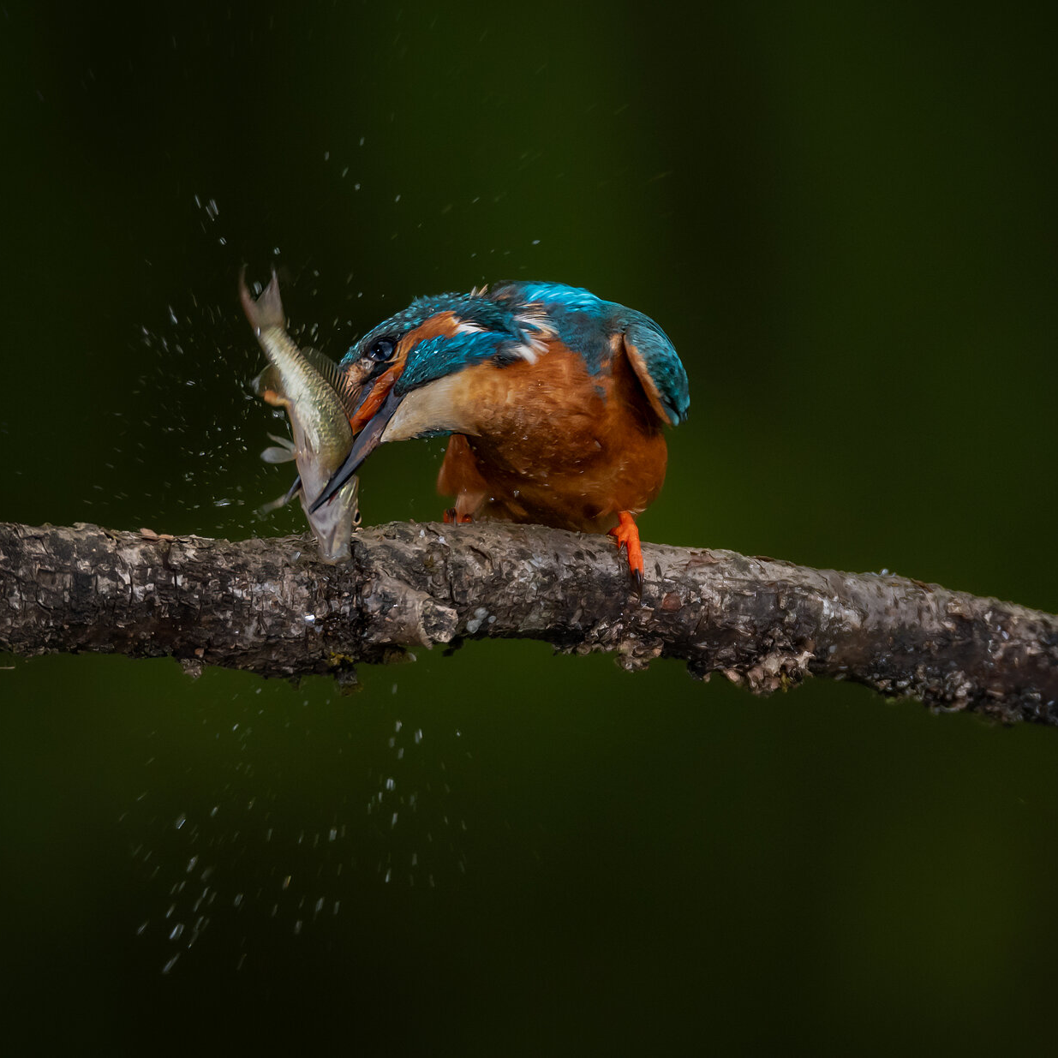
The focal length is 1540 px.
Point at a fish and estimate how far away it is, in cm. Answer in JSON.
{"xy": [307, 422], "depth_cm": 31.9}
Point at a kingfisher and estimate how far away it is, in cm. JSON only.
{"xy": [525, 406], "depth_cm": 38.6}
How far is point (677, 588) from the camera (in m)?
0.370
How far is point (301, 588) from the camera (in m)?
0.320
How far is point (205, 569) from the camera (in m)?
0.313
